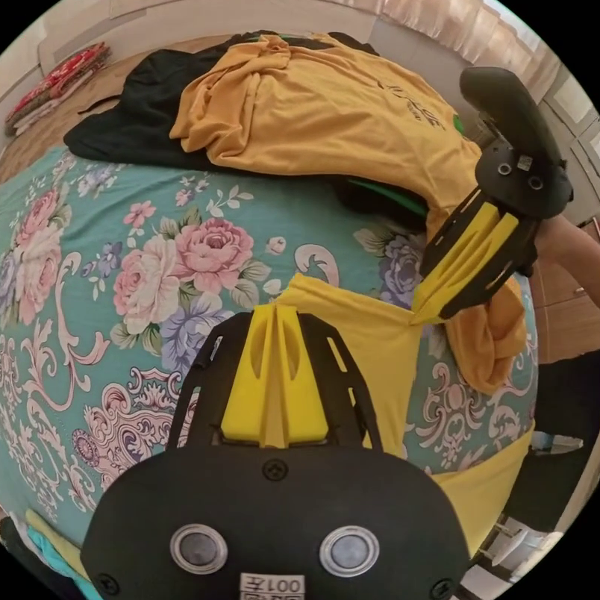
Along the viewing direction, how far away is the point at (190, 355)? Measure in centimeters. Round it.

19 cm or so.

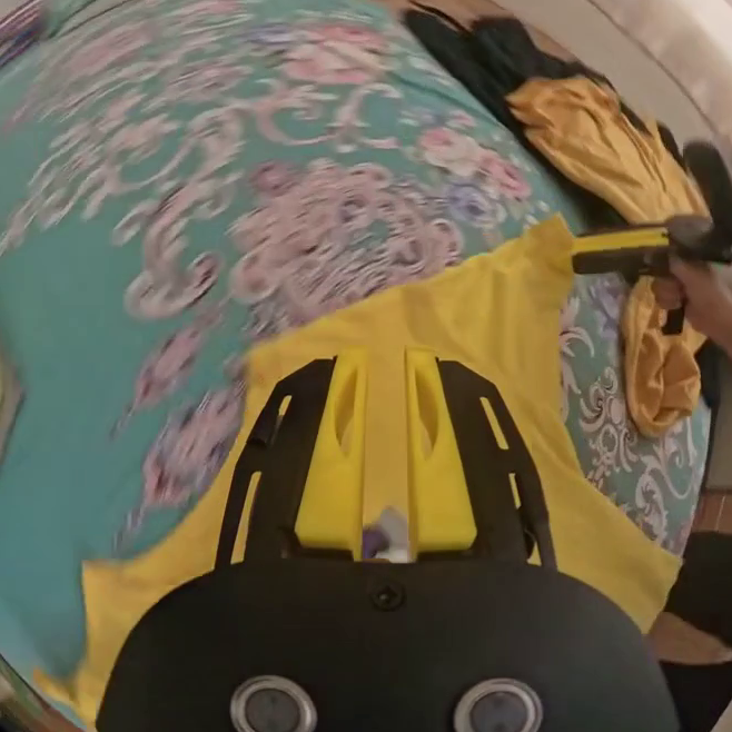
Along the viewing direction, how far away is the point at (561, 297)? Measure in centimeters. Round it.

33 cm or so.

